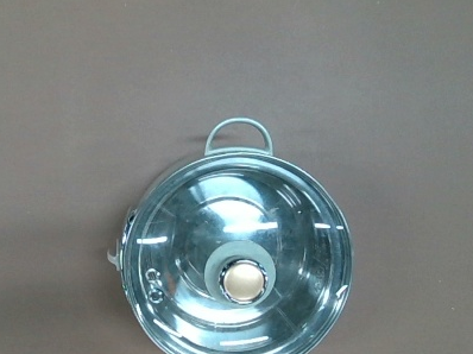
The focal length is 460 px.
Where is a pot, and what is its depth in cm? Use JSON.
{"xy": [232, 259], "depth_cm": 44.3}
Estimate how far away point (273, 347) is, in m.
0.520
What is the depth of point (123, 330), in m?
0.634
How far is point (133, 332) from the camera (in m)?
0.634
